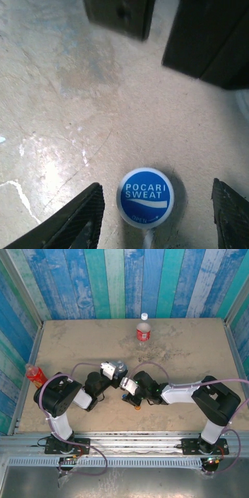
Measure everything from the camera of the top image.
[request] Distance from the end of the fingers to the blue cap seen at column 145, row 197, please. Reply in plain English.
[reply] Measured from the fingertips, the blue cap seen at column 145, row 197 is 0.009 m away.
